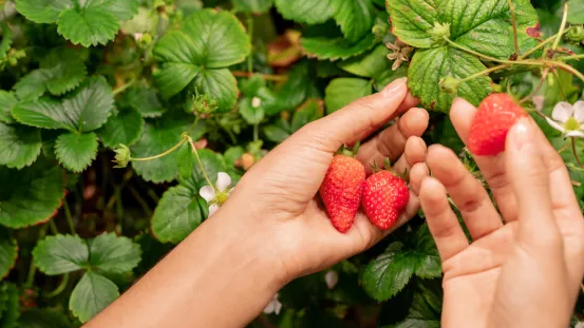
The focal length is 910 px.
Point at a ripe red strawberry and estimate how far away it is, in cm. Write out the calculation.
Position in the image: (342, 190)
Edge pixels: (339, 230), (345, 155)
Size in pixels = sqrt((345 - 339)**2 + (230 - 155)**2) = 75 px
Real size ~ 4.3 cm
Depth = focal length * real size / size in pixels = 910 * 4.3 / 75 = 52.2 cm
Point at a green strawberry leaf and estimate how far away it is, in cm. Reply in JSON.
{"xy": [463, 20], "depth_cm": 50.1}
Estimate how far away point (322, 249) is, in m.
0.530
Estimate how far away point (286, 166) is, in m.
0.514
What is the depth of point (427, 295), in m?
0.560
